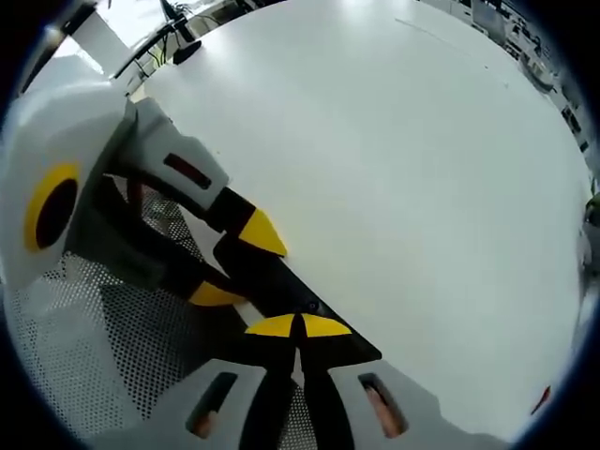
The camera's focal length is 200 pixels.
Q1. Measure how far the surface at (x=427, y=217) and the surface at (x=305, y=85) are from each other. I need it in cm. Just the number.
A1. 19.2

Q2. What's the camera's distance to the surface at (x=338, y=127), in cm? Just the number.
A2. 16.8

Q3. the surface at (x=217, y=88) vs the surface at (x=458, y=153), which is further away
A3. surface at (x=217, y=88)

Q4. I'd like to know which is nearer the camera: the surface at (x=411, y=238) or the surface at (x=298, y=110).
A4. surface at (x=411, y=238)

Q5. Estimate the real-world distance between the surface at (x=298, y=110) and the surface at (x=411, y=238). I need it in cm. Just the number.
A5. 16.3

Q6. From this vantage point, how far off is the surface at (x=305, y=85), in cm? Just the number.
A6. 19.0

